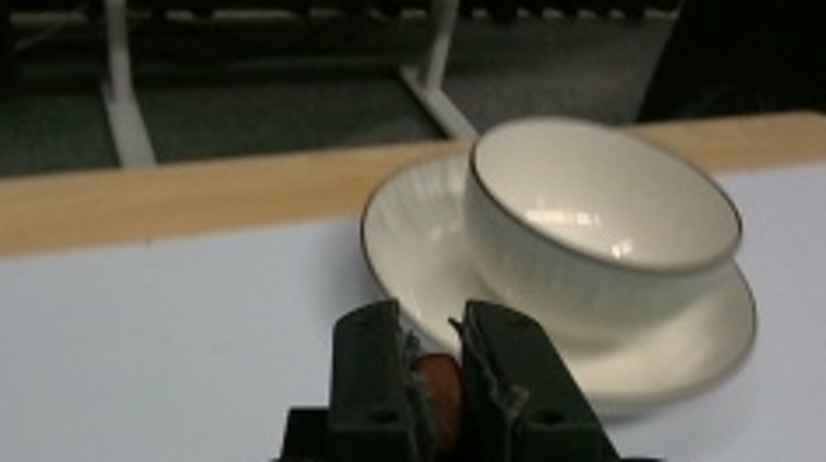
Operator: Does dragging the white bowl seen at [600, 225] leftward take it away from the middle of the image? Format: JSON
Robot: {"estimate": "no"}
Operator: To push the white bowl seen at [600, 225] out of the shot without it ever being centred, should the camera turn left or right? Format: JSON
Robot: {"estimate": "left"}
